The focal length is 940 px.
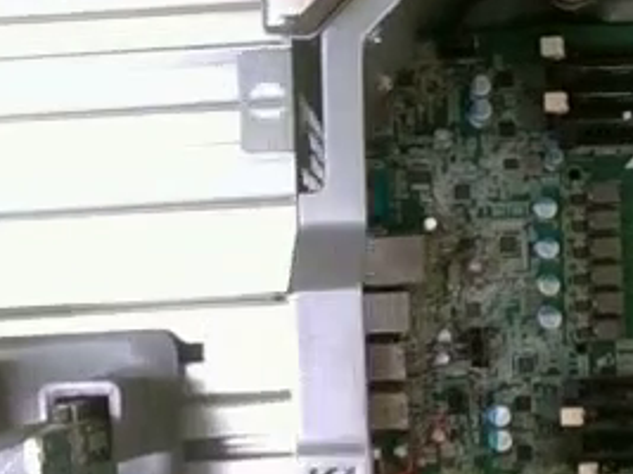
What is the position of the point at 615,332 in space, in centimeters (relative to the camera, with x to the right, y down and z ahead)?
(11.2, 3.5, 33.9)

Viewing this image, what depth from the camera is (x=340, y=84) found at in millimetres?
231

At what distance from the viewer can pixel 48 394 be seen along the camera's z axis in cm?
34.5

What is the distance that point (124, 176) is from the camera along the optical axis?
402 millimetres

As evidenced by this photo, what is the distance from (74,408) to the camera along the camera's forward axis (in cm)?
33.3

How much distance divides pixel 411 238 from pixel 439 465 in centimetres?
8.8

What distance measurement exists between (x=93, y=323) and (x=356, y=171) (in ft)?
0.661

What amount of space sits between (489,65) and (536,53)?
0.018 metres

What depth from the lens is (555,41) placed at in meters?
0.342

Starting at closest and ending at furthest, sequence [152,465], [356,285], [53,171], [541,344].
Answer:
[356,285] → [541,344] → [152,465] → [53,171]

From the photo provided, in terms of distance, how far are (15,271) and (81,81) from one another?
0.082m

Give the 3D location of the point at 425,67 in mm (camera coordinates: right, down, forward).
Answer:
(42, -64, 367)

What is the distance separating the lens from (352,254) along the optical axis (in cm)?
21.7

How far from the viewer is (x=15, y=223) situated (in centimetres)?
40.6

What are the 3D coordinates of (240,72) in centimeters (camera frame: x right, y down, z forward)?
(-1.7, -3.9, 23.5)

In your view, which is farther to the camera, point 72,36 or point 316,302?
point 72,36

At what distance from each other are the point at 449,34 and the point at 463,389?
5.29 inches

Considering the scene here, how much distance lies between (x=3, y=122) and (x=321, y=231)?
23.0 cm

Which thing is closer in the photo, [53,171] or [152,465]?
[152,465]

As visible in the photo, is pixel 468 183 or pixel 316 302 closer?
pixel 316 302

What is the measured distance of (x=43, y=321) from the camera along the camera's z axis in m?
0.398

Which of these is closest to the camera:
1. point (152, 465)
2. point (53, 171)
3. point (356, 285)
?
point (356, 285)

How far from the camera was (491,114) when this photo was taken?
36.0cm
